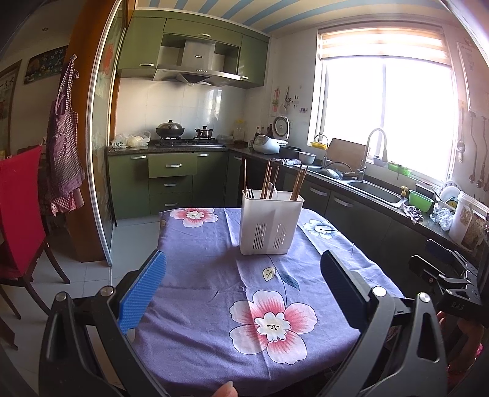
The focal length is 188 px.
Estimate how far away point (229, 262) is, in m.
0.436
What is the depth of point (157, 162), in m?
1.561
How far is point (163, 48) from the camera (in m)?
1.573
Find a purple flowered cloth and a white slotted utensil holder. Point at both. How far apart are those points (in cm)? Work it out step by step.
Purple flowered cloth: at (214, 275), depth ≈ 38.9 cm
White slotted utensil holder: at (270, 225), depth ≈ 44.2 cm
Gap across the image ≈ 16.8 cm
Depth gap = 44.2 - 38.9 = 5.3 cm
Total distance = √(gap across the image² + depth gap²) = √(16.8² + 5.3²) = 17.6 cm
